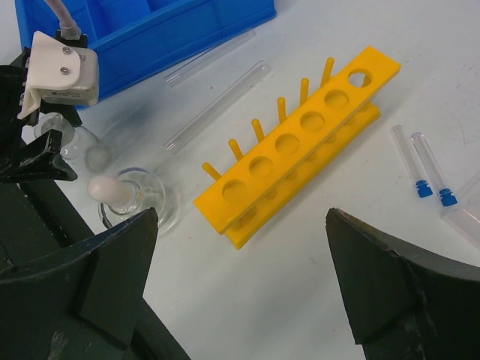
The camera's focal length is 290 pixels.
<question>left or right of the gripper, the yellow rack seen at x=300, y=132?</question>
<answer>right</answer>
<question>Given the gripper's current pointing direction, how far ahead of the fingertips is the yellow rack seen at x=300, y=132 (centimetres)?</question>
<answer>around 12.4 cm</answer>
